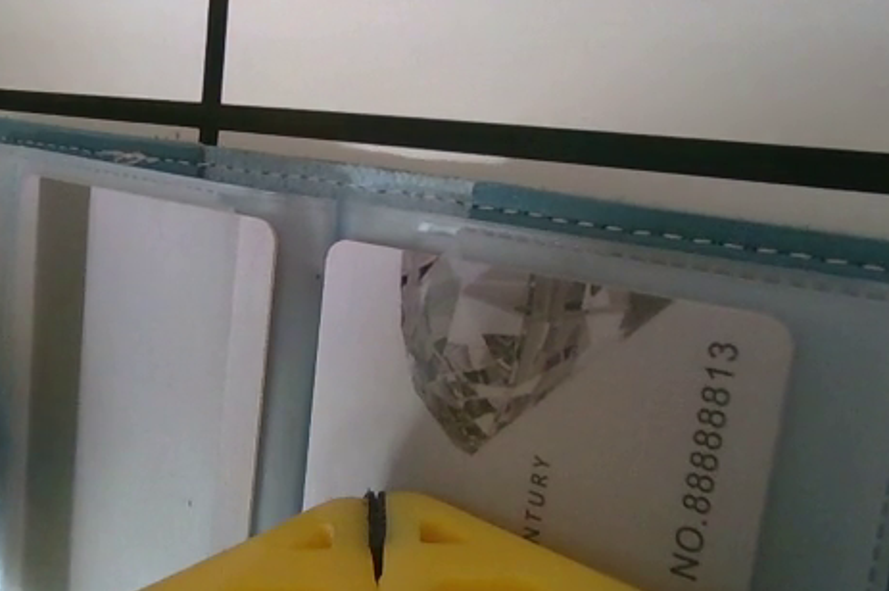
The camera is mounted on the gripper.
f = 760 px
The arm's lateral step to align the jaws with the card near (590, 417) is 2.3 cm to the right.
